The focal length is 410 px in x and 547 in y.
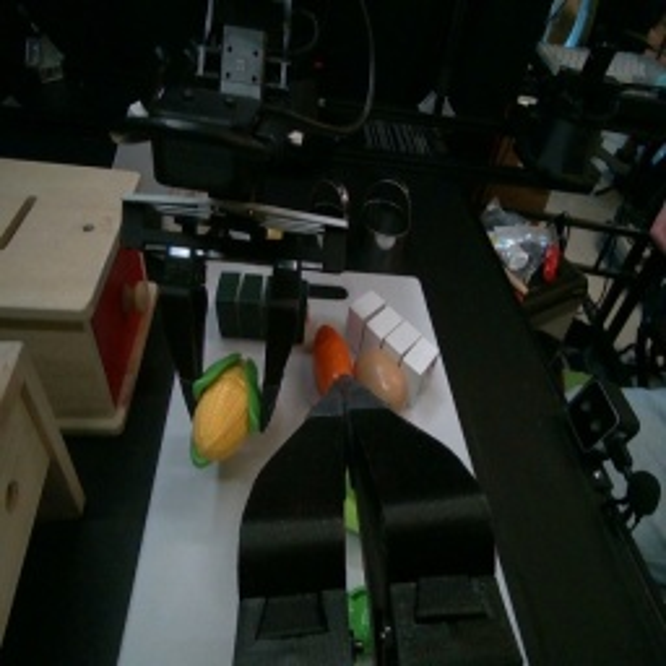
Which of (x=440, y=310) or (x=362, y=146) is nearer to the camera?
(x=440, y=310)

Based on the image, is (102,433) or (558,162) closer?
(102,433)

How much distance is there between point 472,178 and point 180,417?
54.9cm

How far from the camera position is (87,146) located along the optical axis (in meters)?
0.566

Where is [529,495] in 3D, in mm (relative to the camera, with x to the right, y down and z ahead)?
(169, 104, 352)

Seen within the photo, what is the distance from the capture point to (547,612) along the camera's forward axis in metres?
0.299

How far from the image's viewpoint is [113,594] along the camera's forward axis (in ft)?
0.882

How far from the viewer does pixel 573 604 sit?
0.999 ft

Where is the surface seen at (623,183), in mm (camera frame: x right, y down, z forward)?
(1776, -705, 2484)

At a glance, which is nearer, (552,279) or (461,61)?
(461,61)

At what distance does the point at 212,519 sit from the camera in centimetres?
30.5

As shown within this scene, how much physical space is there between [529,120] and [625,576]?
62.6 cm

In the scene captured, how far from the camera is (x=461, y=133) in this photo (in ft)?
2.602

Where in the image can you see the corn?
(227, 409)

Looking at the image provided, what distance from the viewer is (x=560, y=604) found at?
303 mm

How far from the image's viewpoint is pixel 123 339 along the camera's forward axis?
34.3cm

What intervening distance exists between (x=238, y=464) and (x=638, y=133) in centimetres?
99.3

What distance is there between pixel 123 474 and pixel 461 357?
328mm
